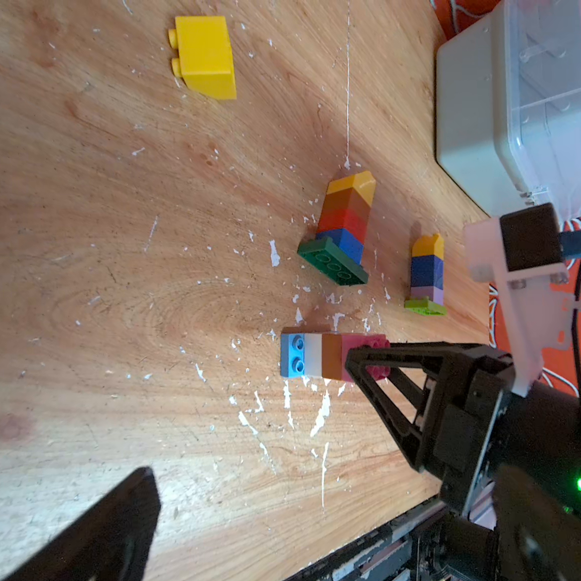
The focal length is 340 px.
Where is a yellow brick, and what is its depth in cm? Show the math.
Location: (202, 38)
Edge pixels: (171, 61), (232, 55)
Size in the image = sqrt((232 - 171)^2 + (61 - 55)^2) = 61 px
True size: about 3.6 cm
Depth = focal length * true size / size in the image = 340 * 3.6 / 61 = 20.1 cm
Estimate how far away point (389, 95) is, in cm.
41.8
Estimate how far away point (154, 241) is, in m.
0.194
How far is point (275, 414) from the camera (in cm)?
25.8
